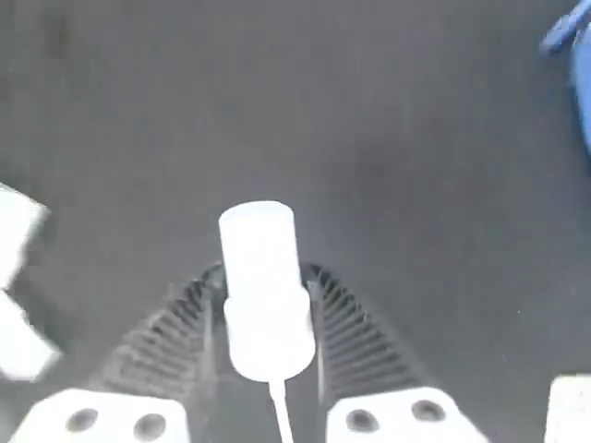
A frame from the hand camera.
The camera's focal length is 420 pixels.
For this image, determine the depth of the surface at (x=583, y=245). No need to be exact. The depth of the surface at (x=583, y=245) is 0.24 m.
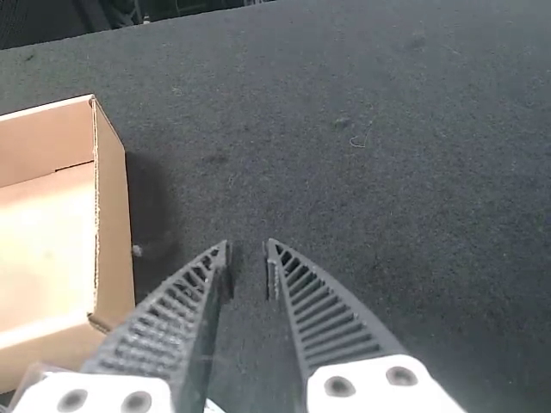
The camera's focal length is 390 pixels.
For this image, determine the depth of the surface at (x=424, y=203). No need to be exact. The depth of the surface at (x=424, y=203) is 0.22 m.
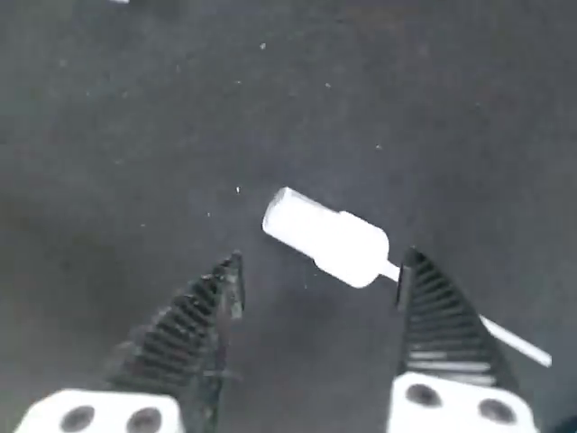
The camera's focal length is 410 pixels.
For this image, determine the depth of the surface at (x=298, y=59). No need to be exact. The depth of the surface at (x=298, y=59) is 0.13 m.
